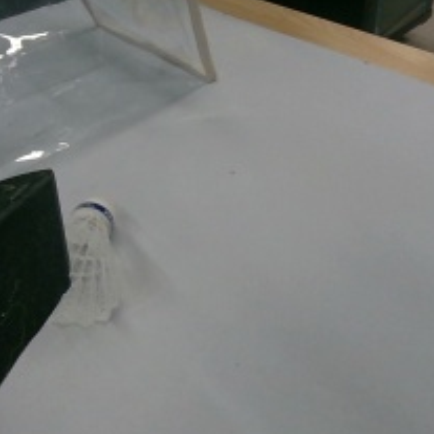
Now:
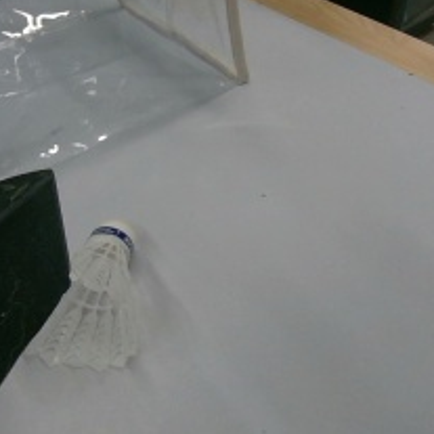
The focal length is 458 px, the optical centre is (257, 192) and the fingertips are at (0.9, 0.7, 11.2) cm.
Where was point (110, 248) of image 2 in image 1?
[91, 219]
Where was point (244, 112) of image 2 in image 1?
[213, 106]
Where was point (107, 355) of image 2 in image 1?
[93, 313]
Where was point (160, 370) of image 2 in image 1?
[141, 321]
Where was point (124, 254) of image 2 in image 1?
[105, 225]
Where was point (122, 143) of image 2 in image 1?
[102, 139]
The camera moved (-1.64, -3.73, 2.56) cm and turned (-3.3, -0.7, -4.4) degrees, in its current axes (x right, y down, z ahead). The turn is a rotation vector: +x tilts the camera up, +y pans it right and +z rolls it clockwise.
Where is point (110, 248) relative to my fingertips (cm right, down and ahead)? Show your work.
Same point in image 1: (91, 219)
Lens distortion: small
Corrected for the turn = (91, 219) rotated by (3.3, 0.7, 4.4) degrees = (97, 180)
Disparity in y = 180 - 248 = -68 px
Pixels from centre = 180 - 192 = -12 px
Depth = (focal length * move down - pixels from centre * move ahead) / disparity = (458 * (-3.73) - (-12) * 2.56) / (-68) = (-1708.34 - (-30.72)) / (-68) = -1677.62 / (-68) = 24.7 cm
Right of the camera = (x - centre x) * depth / focal length = (110 - 257) * 24.7 / 458 = -7.9 cm
Down from the camera = (y - centre y) * depth / focal length = (248 - 192) * 24.7 / 458 = 3.0 cm
From the fingertips = (right, down, depth) - fingertips = (-7.9, 3.0, 24.7) - (0.9, 0.7, 11.2) = (-8.8, 2.3, 13.5) cm
Would the fingertips close on that exact spot? no
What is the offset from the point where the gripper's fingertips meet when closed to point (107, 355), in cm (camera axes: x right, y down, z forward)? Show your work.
Same point in image 1: (93, 313)
Lens distortion: small
Corrected for the turn = (93, 313) rotated by (3.3, 0.7, 4.4) degrees = (94, 272)
Disparity in y = 272 - 355 = -83 px
Pixels from centre = 272 - 192 = 80 px
Depth = (focal length * move down - pixels from centre * move ahead) / disparity = (458 * (-3.73) - 80 * 2.56) / (-83) = (-1708.34 - 204.8) / (-83) = -1913.14 / (-83) = 23.0 cm
Right of the camera = (x - centre x) * depth / focal length = (107 - 257) * 23.0 / 458 = -7.5 cm
Down from the camera = (y - centre y) * depth / focal length = (355 - 192) * 23.0 / 458 = 8.2 cm
From the fingertips = (right, down, depth) - fingertips = (-7.5, 8.2, 23.0) - (0.9, 0.7, 11.2) = (-8.4, 7.5, 11.8) cm
Would the fingertips close on that exact spot? no
